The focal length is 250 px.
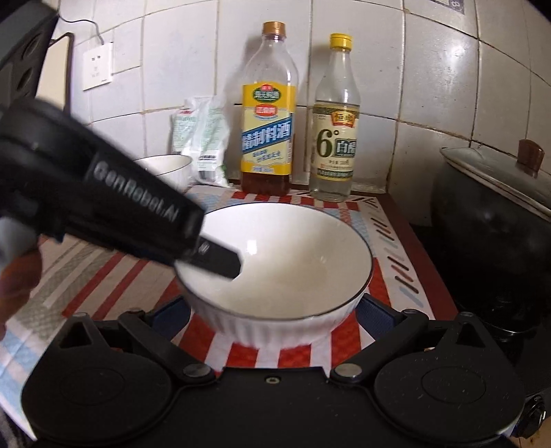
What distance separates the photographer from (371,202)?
0.373m

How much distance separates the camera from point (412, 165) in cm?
38.0

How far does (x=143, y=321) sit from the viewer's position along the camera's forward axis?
0.081 meters

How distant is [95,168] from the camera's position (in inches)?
2.18

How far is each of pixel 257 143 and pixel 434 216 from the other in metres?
0.261

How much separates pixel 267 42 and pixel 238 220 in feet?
0.947

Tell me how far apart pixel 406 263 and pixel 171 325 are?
227 millimetres

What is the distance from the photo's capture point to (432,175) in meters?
0.380

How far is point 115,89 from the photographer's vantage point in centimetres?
37.4

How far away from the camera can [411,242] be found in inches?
10.72

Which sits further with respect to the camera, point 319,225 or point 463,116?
point 463,116

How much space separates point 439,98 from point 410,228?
24.1cm

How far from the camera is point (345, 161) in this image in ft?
1.092

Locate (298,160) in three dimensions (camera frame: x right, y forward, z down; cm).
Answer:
(4.2, 40.3, -12.9)

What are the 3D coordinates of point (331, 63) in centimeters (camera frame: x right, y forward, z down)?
(8.3, 29.3, -24.8)

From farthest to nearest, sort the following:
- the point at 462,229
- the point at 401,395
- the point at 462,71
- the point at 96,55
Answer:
1. the point at 96,55
2. the point at 462,71
3. the point at 462,229
4. the point at 401,395

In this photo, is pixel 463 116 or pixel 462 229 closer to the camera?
pixel 462 229

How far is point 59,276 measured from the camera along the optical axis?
0.190m

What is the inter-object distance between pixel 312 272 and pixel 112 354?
0.122 meters

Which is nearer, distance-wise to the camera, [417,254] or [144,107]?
[417,254]

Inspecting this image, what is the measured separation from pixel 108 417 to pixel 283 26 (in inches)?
16.24

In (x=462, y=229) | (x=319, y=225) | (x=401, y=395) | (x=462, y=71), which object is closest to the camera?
(x=401, y=395)

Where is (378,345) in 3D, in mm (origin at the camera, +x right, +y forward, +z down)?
(32, 67, 32)
